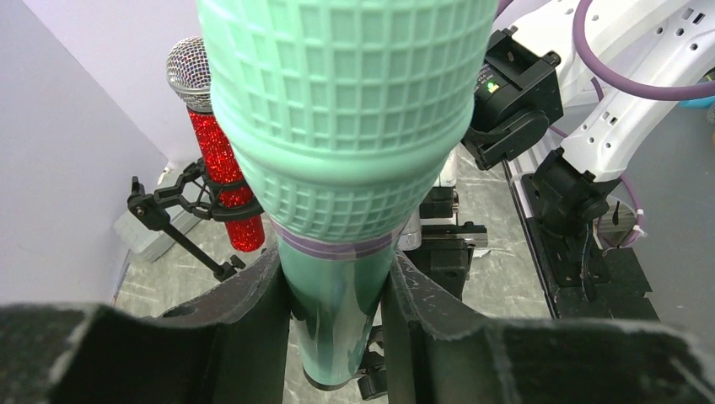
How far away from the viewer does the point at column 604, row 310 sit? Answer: 47.2 centimetres, roughly.
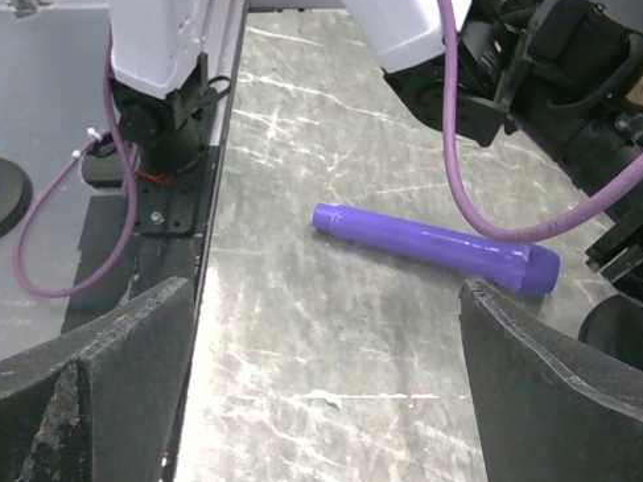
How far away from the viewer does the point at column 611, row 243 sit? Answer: 35.2 centimetres, roughly.
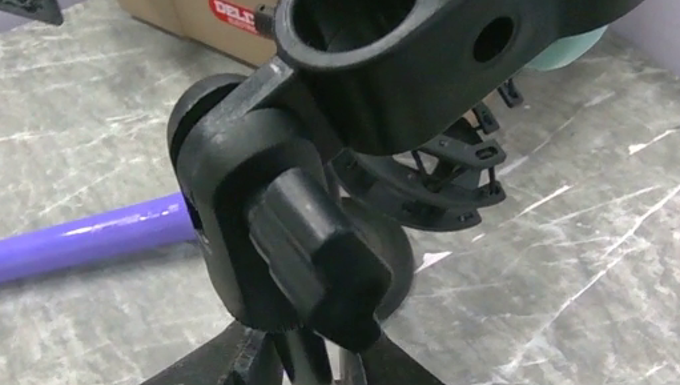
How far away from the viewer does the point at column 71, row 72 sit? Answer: 59.5 centimetres, roughly.
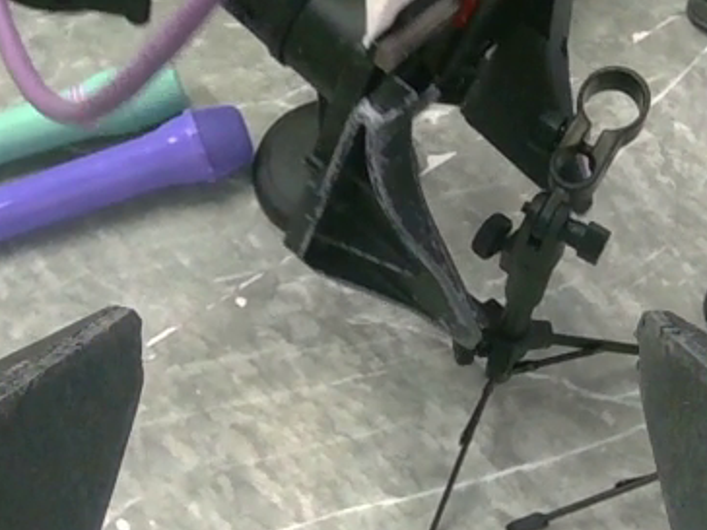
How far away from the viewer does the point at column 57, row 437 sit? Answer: 12.1 centimetres, roughly.
